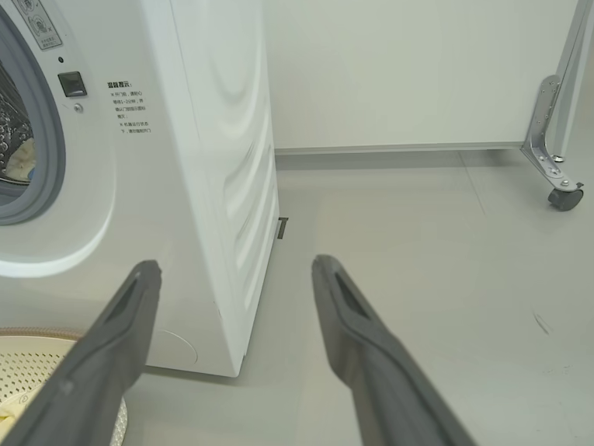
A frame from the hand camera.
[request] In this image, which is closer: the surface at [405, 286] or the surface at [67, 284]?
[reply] The surface at [67, 284].
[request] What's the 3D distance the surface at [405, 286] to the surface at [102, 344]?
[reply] 28.6 inches.
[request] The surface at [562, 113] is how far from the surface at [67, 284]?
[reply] 43.2 inches.
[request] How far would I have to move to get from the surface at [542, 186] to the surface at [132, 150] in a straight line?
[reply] 38.2 inches.
